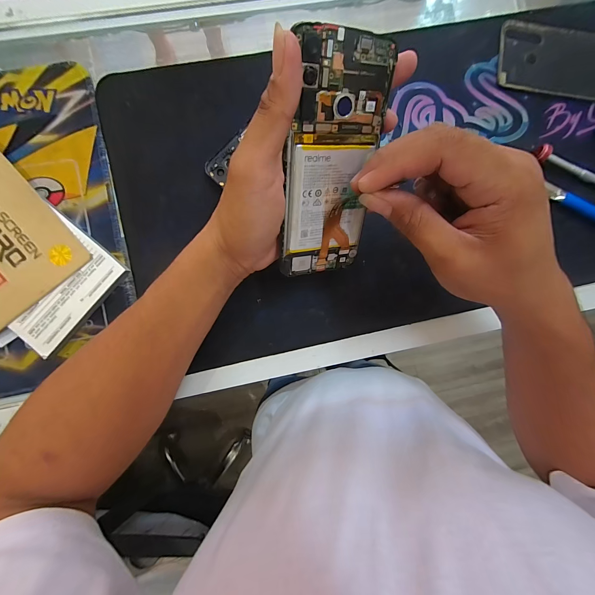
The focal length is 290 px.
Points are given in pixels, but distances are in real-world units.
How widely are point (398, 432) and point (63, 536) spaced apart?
248mm

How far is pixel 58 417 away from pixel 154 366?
0.215 feet

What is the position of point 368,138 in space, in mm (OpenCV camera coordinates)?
(49, -109, 198)

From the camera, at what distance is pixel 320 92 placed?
6.74 inches

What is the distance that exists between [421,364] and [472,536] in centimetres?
127.4

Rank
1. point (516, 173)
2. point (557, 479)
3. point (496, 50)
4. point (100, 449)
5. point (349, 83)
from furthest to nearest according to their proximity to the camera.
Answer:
point (496, 50)
point (557, 479)
point (100, 449)
point (349, 83)
point (516, 173)

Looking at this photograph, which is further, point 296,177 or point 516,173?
point 296,177

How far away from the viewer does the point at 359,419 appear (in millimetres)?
274

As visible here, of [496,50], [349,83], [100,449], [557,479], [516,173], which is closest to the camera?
[516,173]

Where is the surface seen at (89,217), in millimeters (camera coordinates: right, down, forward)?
(-198, -76, 274)

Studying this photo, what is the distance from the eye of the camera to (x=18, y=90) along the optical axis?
0.273 m

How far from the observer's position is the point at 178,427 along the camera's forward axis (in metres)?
1.229

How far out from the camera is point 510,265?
16.1 cm

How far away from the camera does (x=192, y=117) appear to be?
0.962 ft

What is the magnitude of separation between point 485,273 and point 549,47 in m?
0.340

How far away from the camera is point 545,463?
0.269 m

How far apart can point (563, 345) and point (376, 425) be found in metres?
0.152

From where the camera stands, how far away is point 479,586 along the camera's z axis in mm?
135

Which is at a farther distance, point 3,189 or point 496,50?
point 496,50

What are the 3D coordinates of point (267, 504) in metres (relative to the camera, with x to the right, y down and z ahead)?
(-0.020, 0.139, 0.194)

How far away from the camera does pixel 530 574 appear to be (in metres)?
0.137

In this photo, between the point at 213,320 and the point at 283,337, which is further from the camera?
the point at 283,337

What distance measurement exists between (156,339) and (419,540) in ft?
0.667
